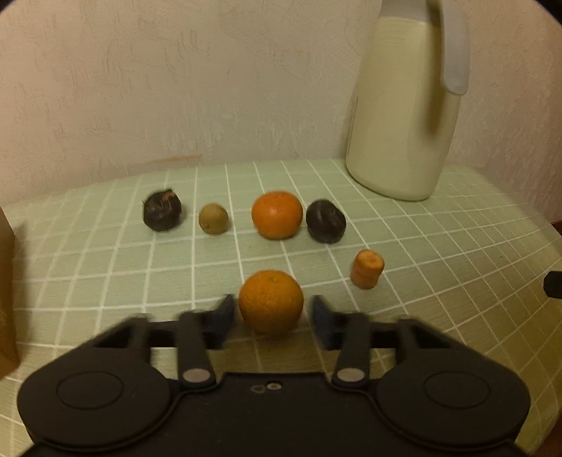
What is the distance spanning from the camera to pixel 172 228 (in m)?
0.231

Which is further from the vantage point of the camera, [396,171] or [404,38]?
[396,171]

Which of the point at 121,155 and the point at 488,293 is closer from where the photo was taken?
the point at 488,293

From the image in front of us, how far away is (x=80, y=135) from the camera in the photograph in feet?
0.872

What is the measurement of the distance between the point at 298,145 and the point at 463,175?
1.051 feet

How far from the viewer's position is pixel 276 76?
0.292 metres

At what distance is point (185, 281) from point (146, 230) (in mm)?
79

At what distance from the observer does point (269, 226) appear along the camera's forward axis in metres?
0.210

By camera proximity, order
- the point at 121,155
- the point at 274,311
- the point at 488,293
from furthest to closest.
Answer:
the point at 121,155
the point at 488,293
the point at 274,311

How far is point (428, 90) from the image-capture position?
19.7 centimetres

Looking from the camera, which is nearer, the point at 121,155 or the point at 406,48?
the point at 406,48

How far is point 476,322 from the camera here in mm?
162

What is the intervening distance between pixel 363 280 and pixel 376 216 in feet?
0.343

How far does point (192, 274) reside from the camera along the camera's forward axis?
19.2 cm

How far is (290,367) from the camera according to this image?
0.142 metres

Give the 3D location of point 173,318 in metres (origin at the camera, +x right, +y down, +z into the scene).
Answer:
(-0.069, 0.054, 0.161)

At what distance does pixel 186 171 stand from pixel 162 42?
175 mm

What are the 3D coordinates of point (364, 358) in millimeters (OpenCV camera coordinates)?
(26, 35, 69)

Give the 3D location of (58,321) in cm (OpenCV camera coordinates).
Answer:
(-16.8, 6.4, 14.2)

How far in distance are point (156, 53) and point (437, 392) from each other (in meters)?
0.374

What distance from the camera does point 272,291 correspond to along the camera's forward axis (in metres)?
0.137

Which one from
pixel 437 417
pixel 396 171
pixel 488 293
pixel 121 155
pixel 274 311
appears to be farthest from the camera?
pixel 121 155

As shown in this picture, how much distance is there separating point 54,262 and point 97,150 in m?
0.183
